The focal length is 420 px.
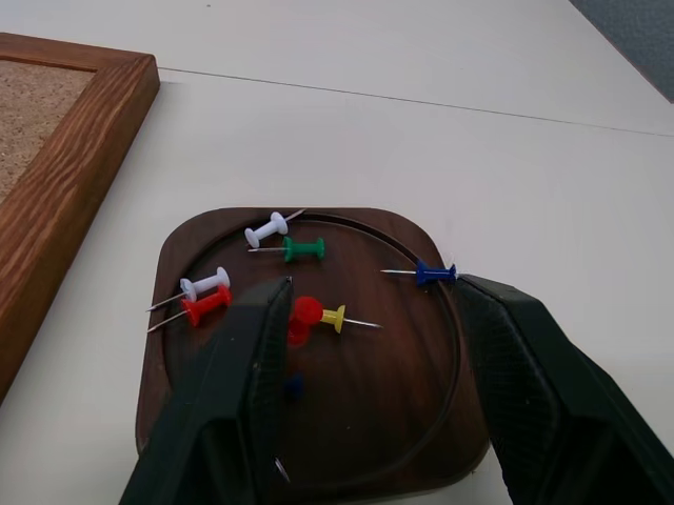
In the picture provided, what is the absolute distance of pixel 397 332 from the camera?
135mm

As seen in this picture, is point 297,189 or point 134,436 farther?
point 297,189

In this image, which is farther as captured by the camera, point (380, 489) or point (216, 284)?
point (216, 284)

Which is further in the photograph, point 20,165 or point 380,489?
point 20,165

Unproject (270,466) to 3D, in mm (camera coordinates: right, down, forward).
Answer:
(-10, 37, 71)

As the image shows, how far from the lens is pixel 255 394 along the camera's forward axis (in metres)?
0.063

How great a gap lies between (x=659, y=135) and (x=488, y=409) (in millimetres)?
284

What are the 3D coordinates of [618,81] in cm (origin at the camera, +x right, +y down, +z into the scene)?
(22.3, -13.2, 31.6)

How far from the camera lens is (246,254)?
0.143 meters

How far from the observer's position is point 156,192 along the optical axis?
16.4cm

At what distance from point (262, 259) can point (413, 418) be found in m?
0.070

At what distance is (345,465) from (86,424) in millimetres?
68

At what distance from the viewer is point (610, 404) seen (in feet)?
0.198

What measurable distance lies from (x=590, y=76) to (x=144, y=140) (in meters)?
0.321

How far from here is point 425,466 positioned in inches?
4.34

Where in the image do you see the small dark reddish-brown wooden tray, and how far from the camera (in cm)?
[211,237], 14.0 cm

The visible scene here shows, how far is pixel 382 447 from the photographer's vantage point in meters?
0.111

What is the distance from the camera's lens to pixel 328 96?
230 mm
